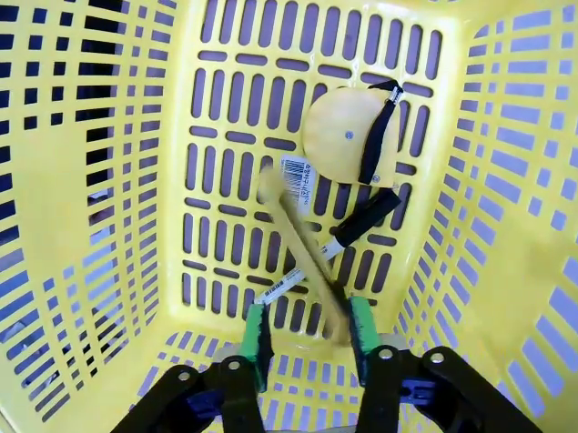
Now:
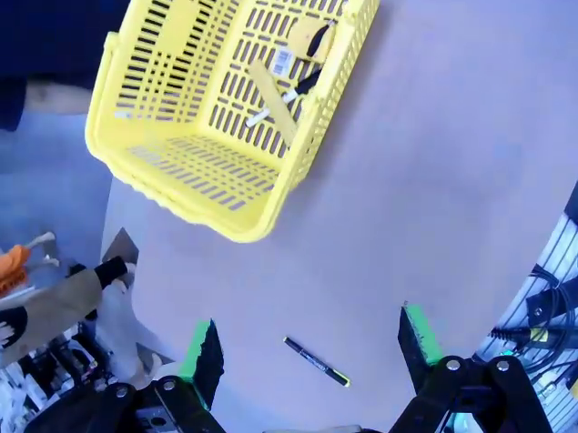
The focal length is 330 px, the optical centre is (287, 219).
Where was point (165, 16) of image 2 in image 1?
[14, 207]
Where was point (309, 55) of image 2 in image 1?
[366, 176]
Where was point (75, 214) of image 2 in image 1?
hidden
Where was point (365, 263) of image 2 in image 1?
hidden
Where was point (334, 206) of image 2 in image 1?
hidden
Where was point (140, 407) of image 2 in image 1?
on the gripper
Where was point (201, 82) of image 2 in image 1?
[146, 255]
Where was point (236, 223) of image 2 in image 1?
out of view
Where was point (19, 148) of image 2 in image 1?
out of view
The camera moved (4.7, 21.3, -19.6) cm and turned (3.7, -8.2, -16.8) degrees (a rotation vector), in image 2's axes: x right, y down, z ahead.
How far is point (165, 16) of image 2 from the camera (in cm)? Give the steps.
In image 1: (14, 207)
Lens distortion: too large to triangulate
Depth ≈ 32.4 cm
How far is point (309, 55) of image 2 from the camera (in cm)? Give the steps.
In image 1: (366, 176)
Lens distortion: too large to triangulate
Depth ≈ 37.7 cm
